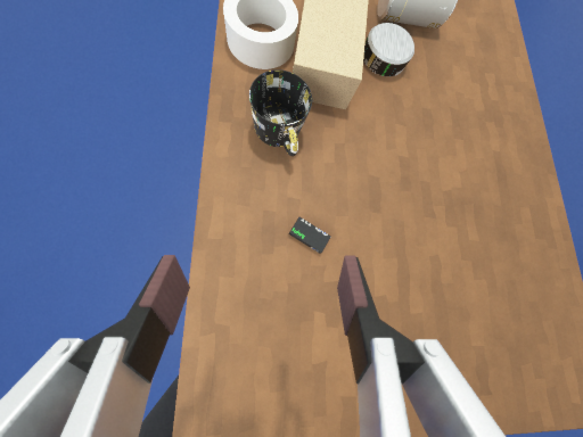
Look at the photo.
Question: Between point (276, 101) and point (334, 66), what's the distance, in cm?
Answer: 9.8

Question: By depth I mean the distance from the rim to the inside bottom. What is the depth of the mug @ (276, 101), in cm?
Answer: 6.5

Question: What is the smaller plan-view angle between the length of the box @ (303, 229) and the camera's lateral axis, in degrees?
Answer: 31

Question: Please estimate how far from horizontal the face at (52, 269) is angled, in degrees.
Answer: 0

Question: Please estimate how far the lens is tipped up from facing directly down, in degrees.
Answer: 15

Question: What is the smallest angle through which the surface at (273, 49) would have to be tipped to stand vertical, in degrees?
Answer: 0

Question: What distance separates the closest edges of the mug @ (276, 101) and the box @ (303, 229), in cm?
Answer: 8.6

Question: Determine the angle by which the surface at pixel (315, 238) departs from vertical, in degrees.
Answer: 90

